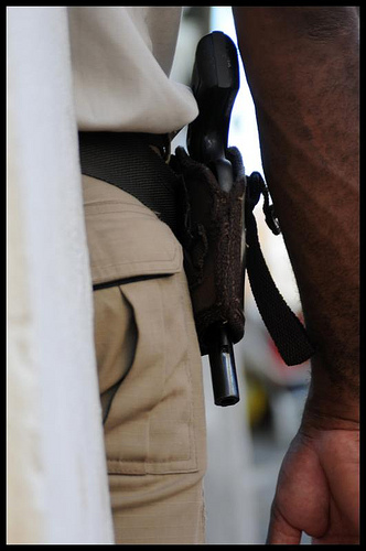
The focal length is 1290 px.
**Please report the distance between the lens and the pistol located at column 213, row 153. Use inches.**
33.8 in

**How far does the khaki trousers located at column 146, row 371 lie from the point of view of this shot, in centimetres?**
74.8 cm

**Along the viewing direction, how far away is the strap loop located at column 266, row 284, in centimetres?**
87.3 cm

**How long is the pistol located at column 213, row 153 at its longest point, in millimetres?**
246 mm

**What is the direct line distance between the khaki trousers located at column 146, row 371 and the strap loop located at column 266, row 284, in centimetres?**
15.5 cm

